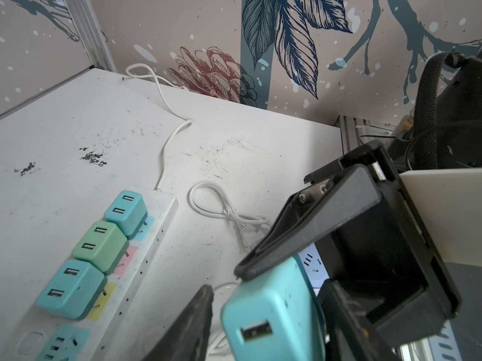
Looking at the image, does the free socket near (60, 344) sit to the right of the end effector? no
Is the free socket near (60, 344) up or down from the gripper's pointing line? down
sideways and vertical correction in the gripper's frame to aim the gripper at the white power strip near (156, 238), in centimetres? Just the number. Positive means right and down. [-15.4, 11.1]
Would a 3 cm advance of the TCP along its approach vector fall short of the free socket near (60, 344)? yes
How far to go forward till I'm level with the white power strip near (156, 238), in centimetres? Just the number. 15.6
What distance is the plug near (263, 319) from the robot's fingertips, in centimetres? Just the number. 2.5
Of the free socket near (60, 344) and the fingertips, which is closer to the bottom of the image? the free socket near (60, 344)
